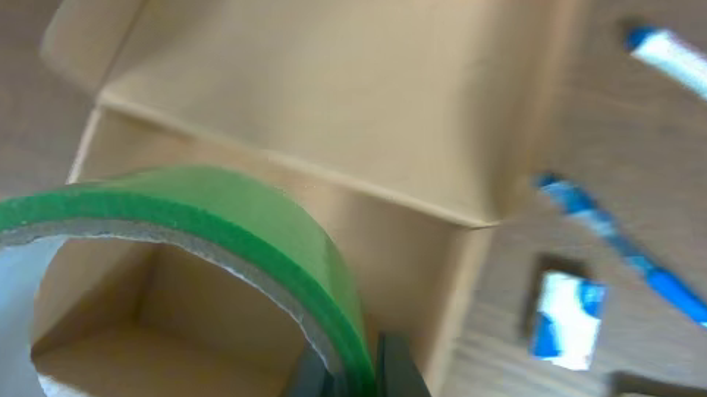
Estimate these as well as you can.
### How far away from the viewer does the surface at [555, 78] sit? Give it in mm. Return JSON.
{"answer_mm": 295}

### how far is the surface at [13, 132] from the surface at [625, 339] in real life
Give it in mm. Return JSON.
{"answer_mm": 435}

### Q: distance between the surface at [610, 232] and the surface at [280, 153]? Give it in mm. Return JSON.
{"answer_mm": 207}

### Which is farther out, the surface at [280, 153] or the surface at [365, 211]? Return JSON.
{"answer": "surface at [365, 211]"}

